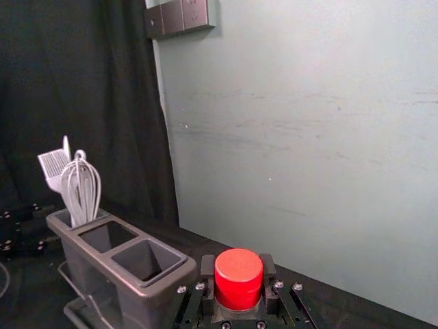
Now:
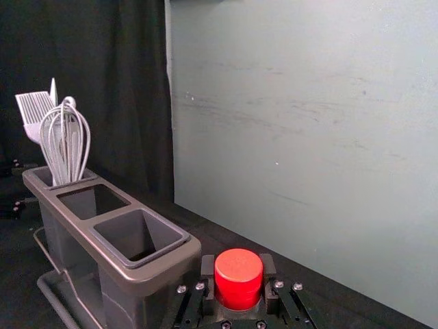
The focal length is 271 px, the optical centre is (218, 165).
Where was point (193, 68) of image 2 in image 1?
[184, 98]
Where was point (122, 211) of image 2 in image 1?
[132, 242]
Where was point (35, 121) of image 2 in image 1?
[55, 175]
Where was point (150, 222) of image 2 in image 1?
[155, 249]
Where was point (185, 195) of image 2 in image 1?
[188, 215]
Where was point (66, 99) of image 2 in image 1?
[78, 152]
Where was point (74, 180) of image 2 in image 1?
[90, 219]
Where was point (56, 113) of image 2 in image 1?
[72, 167]
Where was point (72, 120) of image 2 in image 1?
[84, 169]
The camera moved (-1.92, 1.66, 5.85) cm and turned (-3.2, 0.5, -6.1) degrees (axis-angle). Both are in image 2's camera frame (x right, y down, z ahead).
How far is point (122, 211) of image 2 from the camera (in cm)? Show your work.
In image 1: (132, 242)
Lens distortion: small
Corrected for the turn = (132, 242) rotated by (3.2, -0.5, 6.1) degrees = (124, 217)
Parallax in y = 217 - 211 = 6 px, too small to triangulate
Depth ~ 23.0 cm
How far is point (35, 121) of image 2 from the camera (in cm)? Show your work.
In image 1: (55, 175)
Lens distortion: small
Corrected for the turn = (55, 175) rotated by (3.2, -0.5, 6.1) degrees = (52, 142)
Parallax in y = 142 - 121 = 21 px
Pixels from centre = 142 - 165 = -23 px
Depth = (focal length * move down - pixels from centre * move ahead) / parallax = (271 * 1.66 - (-23) * 5.85) / 21 = (449.86 - (-134.55)) / 21 = 584.41 / 21 = 27.8 cm
